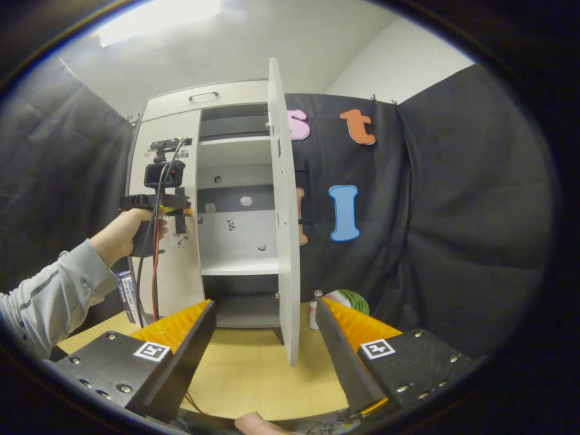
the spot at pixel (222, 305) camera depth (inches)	25.5
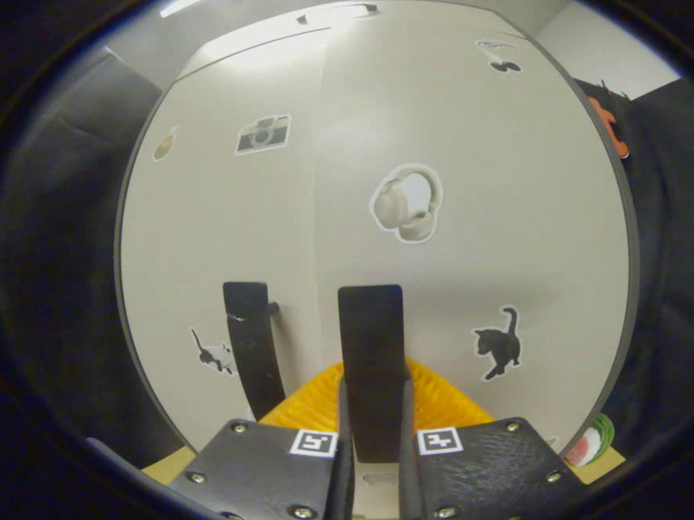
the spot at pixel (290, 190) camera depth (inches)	6.6
